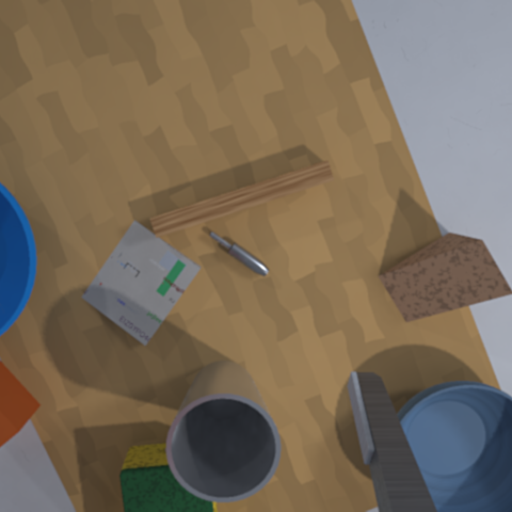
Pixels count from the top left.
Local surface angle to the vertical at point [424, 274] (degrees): 48
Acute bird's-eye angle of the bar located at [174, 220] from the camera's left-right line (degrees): 18
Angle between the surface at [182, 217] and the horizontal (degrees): 0
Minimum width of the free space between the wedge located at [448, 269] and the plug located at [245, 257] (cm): 7.8
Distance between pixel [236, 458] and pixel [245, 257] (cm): 13.2
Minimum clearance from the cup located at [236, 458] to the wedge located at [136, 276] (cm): 4.2
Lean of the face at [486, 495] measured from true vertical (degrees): 37
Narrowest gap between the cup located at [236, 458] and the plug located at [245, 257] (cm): 6.6
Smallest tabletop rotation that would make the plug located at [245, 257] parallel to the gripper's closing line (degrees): 35
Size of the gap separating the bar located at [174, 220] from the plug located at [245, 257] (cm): 0.8
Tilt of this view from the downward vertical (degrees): 8
